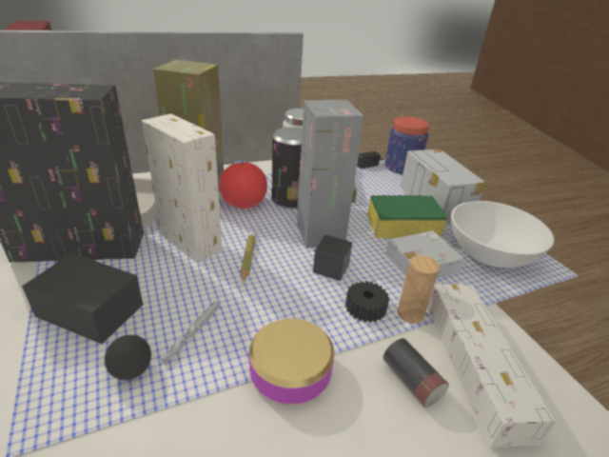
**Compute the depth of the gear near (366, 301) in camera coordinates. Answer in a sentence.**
The gear near (366, 301) has a depth from the camera of 48.3 centimetres.

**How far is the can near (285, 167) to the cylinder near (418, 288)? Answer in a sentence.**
As the crow flies, the can near (285, 167) to the cylinder near (418, 288) is 29.5 centimetres.

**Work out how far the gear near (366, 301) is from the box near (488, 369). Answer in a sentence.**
The vector from the gear near (366, 301) to the box near (488, 369) has a length of 14.7 centimetres.

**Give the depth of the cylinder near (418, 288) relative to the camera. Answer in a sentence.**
The distance between the lens and the cylinder near (418, 288) is 45.7 centimetres.

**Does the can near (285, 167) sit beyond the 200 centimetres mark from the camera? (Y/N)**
N

